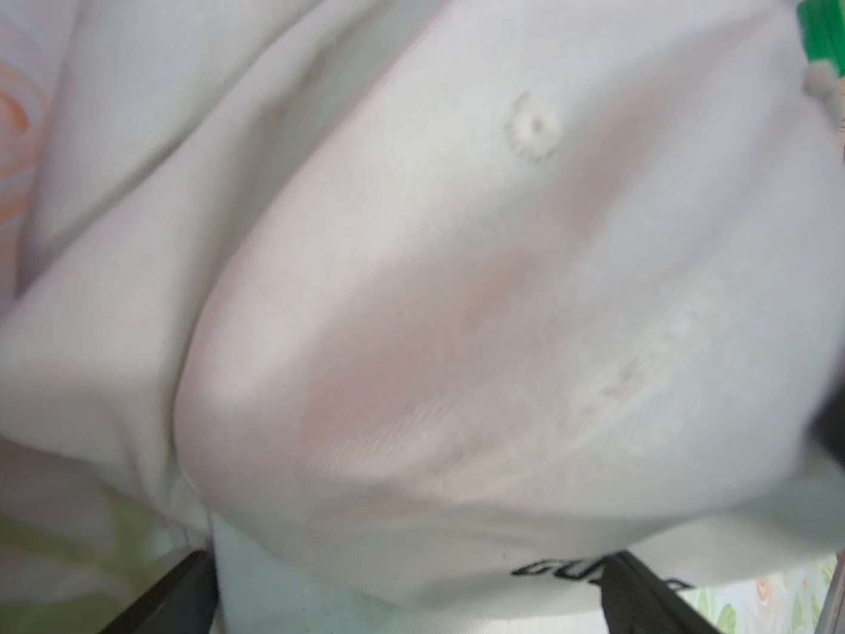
- In gripper-forward terms, how far away is the green-lidded bottle from the tips? Answer in a sentence.
- The along-axis distance from the fingertips to the green-lidded bottle works out to 16.4 cm.
- Do you need to move left to be aligned with the green-lidded bottle?
- Nope
- How much up or down, in end-effector terms, separates the jaws' aim from the green-lidded bottle? Answer in a sentence.
- The vertical component of the green-lidded bottle's offset from the gripper axis, in the wrist image, is 12.8 cm up.
